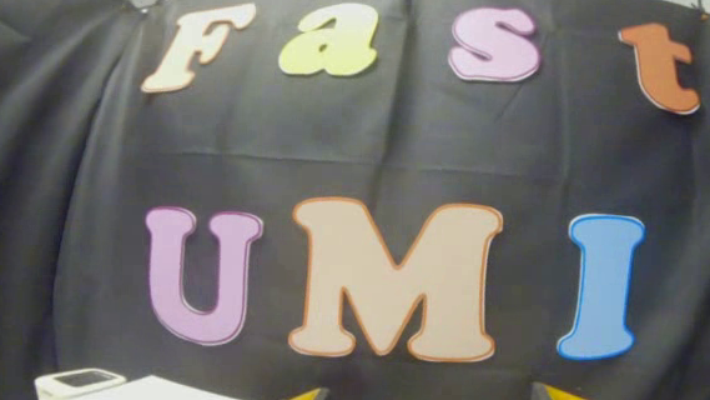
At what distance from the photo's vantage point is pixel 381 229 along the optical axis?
0.70m

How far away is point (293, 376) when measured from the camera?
67.0cm

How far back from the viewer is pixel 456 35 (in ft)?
2.54

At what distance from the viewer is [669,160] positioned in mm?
607

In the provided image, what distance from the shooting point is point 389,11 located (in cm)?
81.3

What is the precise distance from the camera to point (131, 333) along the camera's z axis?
0.73m

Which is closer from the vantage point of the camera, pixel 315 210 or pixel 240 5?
pixel 315 210

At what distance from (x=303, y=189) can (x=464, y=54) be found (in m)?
0.45

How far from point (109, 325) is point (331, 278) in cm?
54.3

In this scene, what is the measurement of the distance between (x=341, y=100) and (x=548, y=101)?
41.1cm

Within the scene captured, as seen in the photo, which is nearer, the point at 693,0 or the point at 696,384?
the point at 696,384

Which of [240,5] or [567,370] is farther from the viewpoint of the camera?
[240,5]

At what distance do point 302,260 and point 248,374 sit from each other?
0.918 ft

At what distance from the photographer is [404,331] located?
65.1 centimetres

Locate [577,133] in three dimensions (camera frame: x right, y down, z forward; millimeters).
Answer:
(416, -152, 662)

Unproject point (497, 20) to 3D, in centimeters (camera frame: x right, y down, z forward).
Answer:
(29.6, -46.1, 76.3)

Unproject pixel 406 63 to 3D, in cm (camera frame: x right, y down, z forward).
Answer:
(9.6, -32.1, 77.4)

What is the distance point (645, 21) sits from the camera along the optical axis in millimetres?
675

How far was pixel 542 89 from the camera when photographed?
702 mm

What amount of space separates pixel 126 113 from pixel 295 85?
1.431 ft

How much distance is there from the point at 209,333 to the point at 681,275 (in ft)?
3.09
